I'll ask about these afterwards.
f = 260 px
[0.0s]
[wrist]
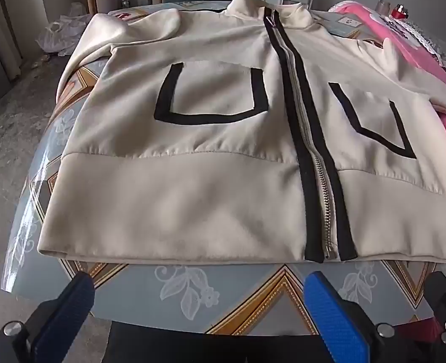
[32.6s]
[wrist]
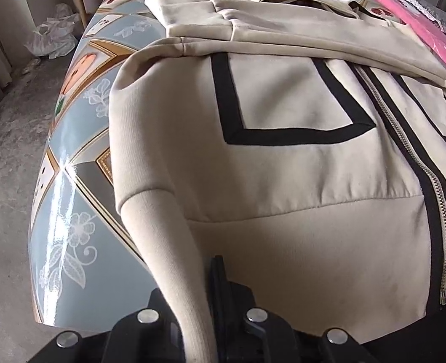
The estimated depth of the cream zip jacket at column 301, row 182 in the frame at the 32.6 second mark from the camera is 15 cm.
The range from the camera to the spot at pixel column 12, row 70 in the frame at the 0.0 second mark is 103 cm.
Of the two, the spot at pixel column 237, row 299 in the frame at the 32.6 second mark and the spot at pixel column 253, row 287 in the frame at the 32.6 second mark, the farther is the spot at pixel column 253, row 287 in the frame at the 32.6 second mark.
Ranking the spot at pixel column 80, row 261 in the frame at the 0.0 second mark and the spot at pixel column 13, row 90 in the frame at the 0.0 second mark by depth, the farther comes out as the spot at pixel column 13, row 90 in the frame at the 0.0 second mark.
